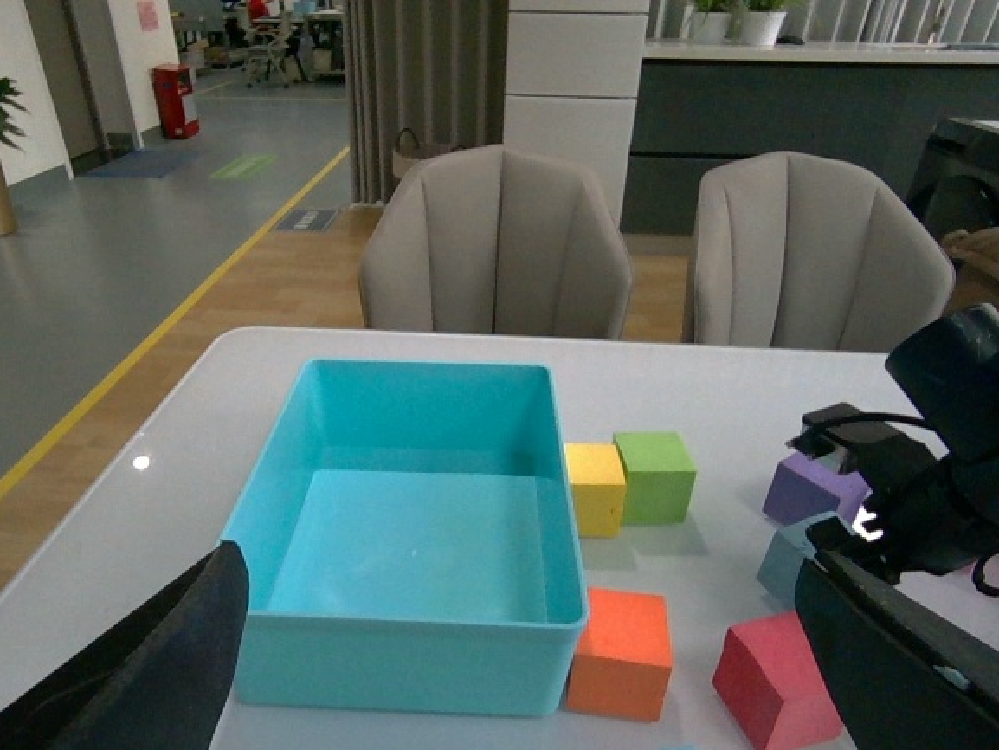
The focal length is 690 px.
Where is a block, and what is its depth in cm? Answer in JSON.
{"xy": [769, 683], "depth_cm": 40.9}
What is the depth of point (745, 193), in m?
1.021
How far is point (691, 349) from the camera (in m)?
0.947
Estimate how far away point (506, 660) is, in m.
0.410
